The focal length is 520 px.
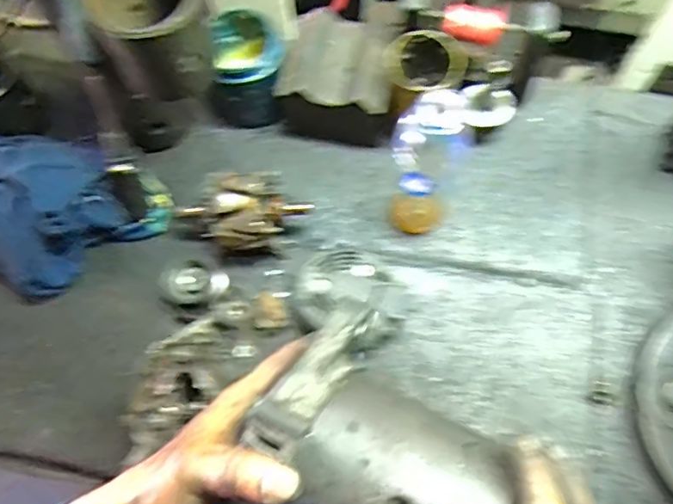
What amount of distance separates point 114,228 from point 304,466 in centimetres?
44.4

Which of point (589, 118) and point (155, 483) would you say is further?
point (589, 118)

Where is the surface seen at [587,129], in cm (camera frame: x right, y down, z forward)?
(31.8, -15.5, 64.4)

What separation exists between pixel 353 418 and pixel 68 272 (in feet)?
1.505

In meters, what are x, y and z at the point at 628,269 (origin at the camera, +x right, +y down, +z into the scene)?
(0.334, 0.020, 0.570)

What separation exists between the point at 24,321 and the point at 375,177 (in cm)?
43.1

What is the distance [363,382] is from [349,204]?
34.4 cm

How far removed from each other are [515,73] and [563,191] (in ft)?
0.496

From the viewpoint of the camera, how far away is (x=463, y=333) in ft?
1.843

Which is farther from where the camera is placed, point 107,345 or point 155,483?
point 107,345

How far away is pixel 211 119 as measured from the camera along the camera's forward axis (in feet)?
2.219

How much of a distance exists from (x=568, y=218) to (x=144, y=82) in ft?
1.580

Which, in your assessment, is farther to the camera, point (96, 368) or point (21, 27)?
point (21, 27)

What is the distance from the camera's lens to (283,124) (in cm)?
66.9

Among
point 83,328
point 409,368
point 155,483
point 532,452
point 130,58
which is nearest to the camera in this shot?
point 532,452

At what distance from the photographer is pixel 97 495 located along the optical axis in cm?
30.8

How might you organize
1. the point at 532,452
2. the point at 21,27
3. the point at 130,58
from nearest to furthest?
the point at 532,452, the point at 130,58, the point at 21,27

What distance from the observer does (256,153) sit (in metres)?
0.638

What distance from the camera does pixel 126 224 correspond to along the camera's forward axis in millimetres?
621

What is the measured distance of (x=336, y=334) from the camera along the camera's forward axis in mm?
316

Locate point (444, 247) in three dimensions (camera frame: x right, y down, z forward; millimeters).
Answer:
(127, -5, 598)

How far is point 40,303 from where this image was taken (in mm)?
609

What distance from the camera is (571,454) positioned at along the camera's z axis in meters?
0.494
